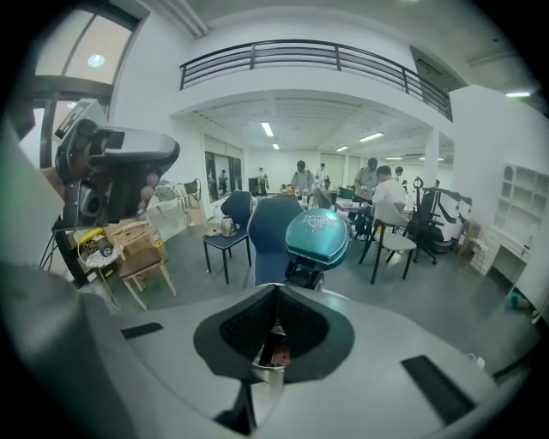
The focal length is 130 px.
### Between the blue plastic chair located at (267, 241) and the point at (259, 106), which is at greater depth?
the point at (259, 106)

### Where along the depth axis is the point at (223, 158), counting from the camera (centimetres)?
495.2 centimetres

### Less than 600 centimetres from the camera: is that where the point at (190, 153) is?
yes

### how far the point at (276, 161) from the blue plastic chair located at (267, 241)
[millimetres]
5804 millimetres

